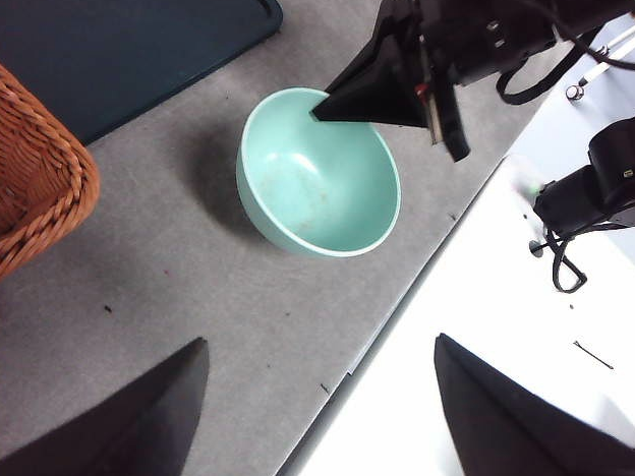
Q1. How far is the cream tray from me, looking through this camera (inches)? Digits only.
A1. No cream tray in view

Q2. The bowl is how far from the camera (inches)? Digits only.
A2. 14.7

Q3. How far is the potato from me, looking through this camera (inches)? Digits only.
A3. Not found

